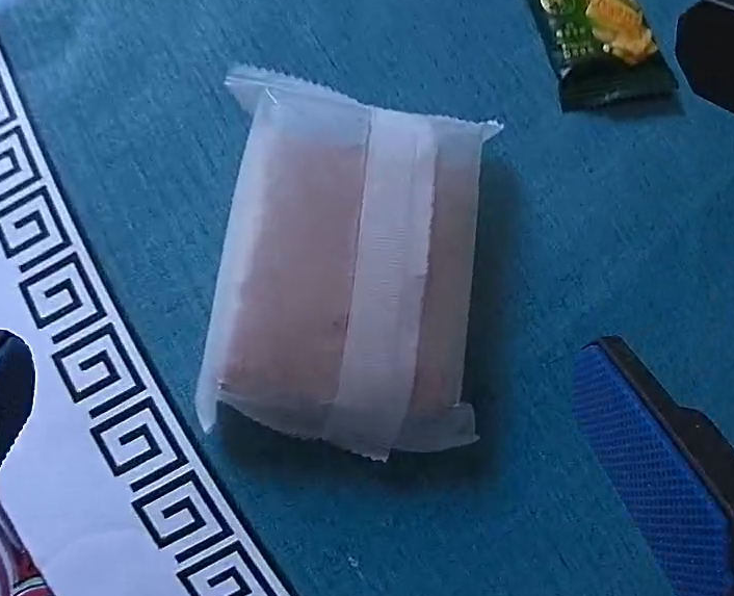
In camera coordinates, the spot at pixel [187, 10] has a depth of 8.5 inches.
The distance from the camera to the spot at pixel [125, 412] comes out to 7.5 inches.
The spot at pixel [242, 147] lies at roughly 8.3 inches from the camera.
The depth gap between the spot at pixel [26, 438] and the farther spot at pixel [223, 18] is 1.4 inches.
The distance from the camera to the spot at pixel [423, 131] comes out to 7.3 inches.
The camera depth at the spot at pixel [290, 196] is 7.2 inches.
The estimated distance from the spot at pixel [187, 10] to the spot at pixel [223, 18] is 0.6 inches.
